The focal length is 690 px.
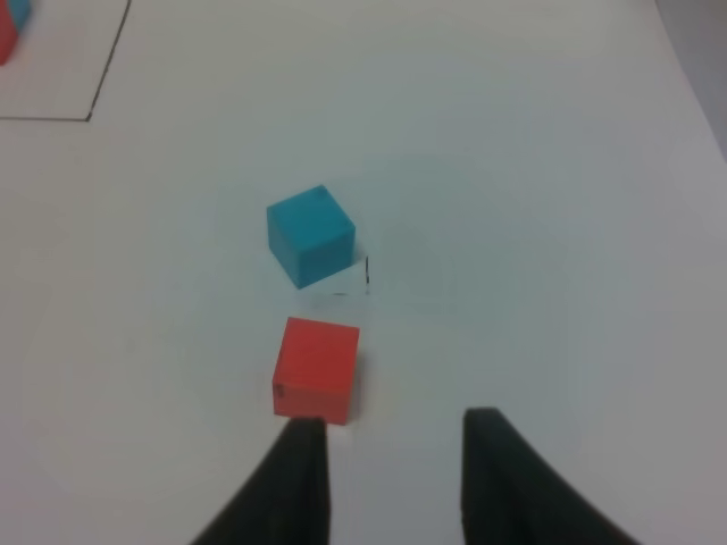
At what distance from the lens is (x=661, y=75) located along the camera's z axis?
0.617 meters

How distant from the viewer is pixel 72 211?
468mm

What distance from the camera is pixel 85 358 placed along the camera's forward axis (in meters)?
0.402

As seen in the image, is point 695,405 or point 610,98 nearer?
point 695,405

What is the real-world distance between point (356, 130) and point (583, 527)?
48.4 centimetres

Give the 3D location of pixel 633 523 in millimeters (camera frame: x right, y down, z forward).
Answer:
(141, 132, 369)

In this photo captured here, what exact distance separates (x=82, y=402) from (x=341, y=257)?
0.171 meters

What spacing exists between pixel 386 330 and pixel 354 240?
0.249 ft

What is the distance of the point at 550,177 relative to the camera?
0.527 metres

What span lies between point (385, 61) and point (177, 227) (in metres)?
0.247

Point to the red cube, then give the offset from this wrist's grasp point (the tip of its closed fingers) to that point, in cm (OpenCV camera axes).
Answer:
(316, 368), offset (-2.8, 2.0, 24.1)

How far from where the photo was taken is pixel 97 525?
13.62 inches

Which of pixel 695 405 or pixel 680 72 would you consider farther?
pixel 680 72

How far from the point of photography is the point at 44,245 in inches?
17.69

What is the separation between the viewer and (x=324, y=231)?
418mm

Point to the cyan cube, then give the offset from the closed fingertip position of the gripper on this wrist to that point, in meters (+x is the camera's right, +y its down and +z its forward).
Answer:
[309,235], offset (-0.036, -0.053, 0.294)

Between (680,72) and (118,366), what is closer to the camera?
(118,366)

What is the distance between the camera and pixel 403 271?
0.460 m

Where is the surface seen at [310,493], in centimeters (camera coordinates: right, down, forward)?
(-0.8, 3.0, 9.5)
